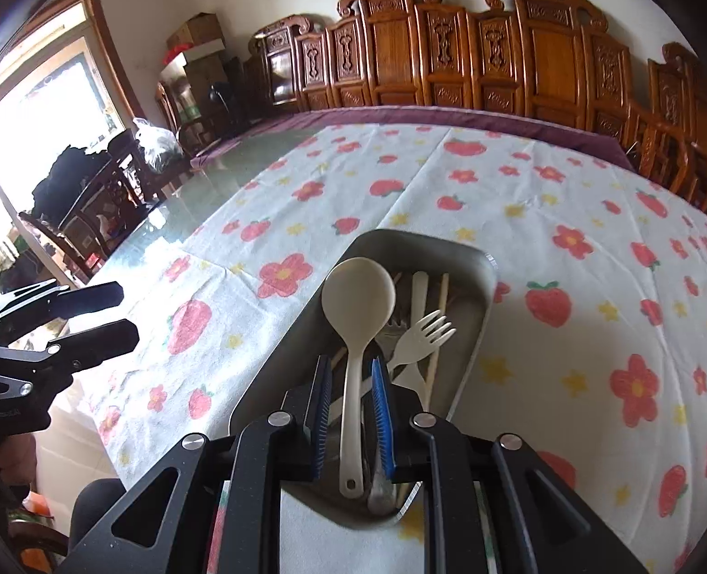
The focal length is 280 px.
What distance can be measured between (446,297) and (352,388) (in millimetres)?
121

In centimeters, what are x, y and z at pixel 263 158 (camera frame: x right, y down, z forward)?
(-21.8, -31.6, 61.4)

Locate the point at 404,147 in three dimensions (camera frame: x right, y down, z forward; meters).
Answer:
(0.095, -0.260, 0.473)

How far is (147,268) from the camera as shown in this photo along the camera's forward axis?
42.1 cm

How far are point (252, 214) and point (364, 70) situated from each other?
1125 millimetres

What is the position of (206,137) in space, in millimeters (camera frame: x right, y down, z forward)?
(-871, -899, 1343)

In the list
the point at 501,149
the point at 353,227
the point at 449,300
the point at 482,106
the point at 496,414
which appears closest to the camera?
the point at 496,414

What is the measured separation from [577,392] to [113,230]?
140.7 cm

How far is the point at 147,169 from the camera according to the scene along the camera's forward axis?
3.639 feet

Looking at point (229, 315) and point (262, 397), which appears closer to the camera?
point (262, 397)

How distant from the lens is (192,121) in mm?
1249

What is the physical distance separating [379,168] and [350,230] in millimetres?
165

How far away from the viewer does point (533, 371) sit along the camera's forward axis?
0.180 metres

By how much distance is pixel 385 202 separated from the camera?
0.363m

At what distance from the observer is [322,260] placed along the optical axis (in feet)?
1.029

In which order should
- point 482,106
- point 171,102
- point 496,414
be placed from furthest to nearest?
point 171,102 > point 482,106 > point 496,414

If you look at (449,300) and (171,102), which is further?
(171,102)

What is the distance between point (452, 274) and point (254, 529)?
0.232 metres

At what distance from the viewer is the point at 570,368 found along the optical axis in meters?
0.171

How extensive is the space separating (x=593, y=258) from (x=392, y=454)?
0.312 m

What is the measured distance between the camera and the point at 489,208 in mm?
313

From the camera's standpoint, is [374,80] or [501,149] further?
[374,80]

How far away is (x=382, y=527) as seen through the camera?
0.331ft
